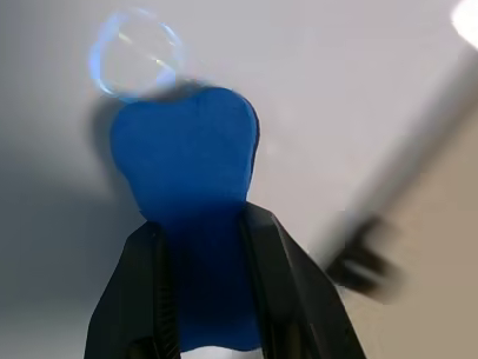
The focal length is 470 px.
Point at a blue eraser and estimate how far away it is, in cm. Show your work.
Location: (183, 153)
Edges: (184, 99), (186, 350)
Span in pixels = sqrt((186 - 184)**2 + (350 - 99)**2) = 251 px
Real span ~ 7.1 cm
Distance from the camera = focal length * real span / span in pixels = 470 * 7.1 / 251 = 13.3 cm
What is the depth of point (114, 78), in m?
0.14
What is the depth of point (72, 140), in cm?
14.7
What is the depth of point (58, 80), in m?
0.14
